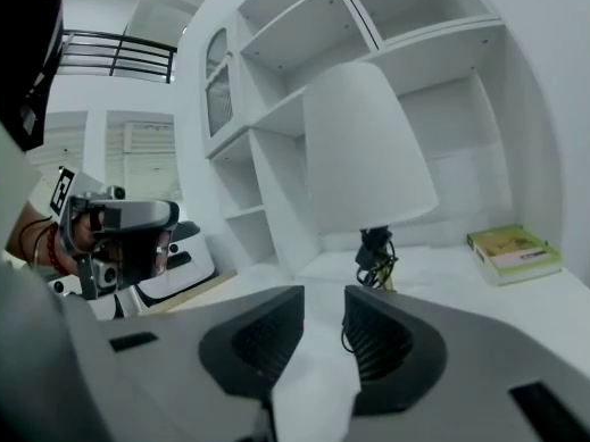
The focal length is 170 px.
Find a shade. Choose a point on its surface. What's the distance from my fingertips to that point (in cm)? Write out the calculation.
Where the fingertips would meet: at (305, 282), depth ≈ 10.7 cm
Shade: at (365, 156), depth ≈ 14.6 cm
Forward = object depth - fingertip depth = 14.6 - 10.7 = 3.9 cm
Right of the fingertips ≈ 5.1 cm
Down from the fingertips ≈ -9.3 cm
Straight-line distance = √(forward² + right² + down²) = √(3.9² + 5.1² + (-9.3)²) = 11.3 cm
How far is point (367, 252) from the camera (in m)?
0.194
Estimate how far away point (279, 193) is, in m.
0.544
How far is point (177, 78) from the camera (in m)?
1.475
